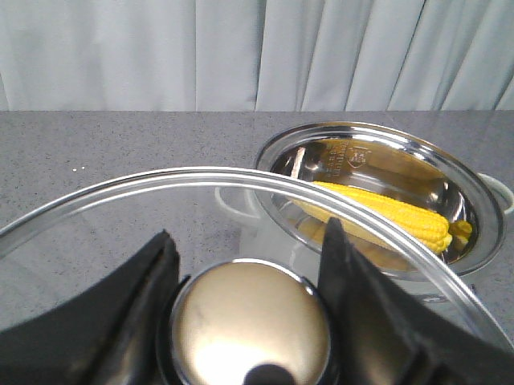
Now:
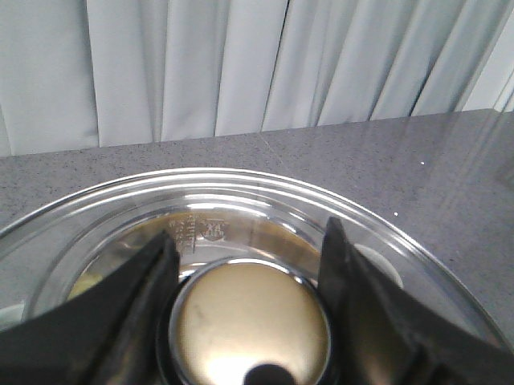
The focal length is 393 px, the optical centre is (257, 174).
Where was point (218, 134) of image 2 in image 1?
[348, 109]
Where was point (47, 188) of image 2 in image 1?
[222, 134]
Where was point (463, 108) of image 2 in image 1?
out of view
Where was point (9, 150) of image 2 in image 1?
[194, 107]
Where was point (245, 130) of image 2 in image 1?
[372, 108]
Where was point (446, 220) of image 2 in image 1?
out of view
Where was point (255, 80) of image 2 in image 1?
[388, 63]
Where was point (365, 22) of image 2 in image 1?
[497, 14]
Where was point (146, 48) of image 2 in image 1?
[303, 32]
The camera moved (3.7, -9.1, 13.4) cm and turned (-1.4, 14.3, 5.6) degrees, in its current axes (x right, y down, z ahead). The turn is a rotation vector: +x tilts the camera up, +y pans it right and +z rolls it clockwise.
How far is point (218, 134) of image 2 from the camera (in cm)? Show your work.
In image 1: (348, 109)
Lens distortion: small
Without the rotation = (348, 109) rotated by (1.4, -14.3, -5.6) degrees = (242, 97)
Parallax in y = 97 − 134 = -37 px
Pixels from centre = 97 − 174 = -77 px
Depth = (focal length × move down − pixels from centre × move ahead) ÷ parallax = (393 × (-9.1) − (-77) × 13.4) ÷ (-37) = (-3576.3 − (-1031.8)) ÷ (-37) = -2544.5 ÷ (-37) = 68.8 cm
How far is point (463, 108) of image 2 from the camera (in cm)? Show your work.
In image 1: out of view, so can't triangulate
Estimated depth ≈ 96.9 cm
